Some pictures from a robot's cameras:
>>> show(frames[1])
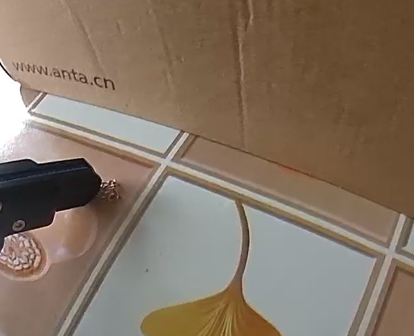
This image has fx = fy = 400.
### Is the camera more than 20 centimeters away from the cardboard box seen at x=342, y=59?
Nope

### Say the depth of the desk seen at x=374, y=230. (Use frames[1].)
Around 13.6 centimeters

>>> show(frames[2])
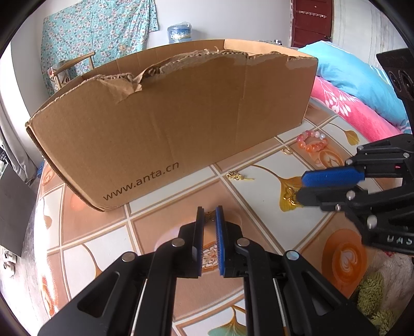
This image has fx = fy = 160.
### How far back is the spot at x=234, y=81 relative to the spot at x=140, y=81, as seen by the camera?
Around 3.2 centimeters

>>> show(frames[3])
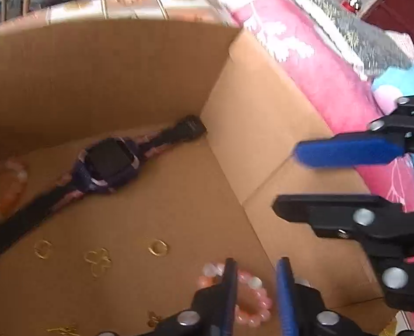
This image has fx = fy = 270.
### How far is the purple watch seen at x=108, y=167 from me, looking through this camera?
Around 19.3 centimeters

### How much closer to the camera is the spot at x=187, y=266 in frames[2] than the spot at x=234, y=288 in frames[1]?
6.4 centimeters

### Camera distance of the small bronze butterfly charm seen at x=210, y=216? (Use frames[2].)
Around 12.9 centimeters

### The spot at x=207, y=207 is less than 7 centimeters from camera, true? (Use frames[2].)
Nope

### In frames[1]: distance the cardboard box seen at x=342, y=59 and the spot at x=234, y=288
Around 8.2 centimeters

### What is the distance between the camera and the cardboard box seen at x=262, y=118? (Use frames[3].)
Around 18.7 centimeters

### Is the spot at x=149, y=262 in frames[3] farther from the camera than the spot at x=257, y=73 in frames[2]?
Yep

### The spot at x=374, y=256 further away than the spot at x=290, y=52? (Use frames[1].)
Yep

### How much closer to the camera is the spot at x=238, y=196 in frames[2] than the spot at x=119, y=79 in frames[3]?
4.6 centimeters

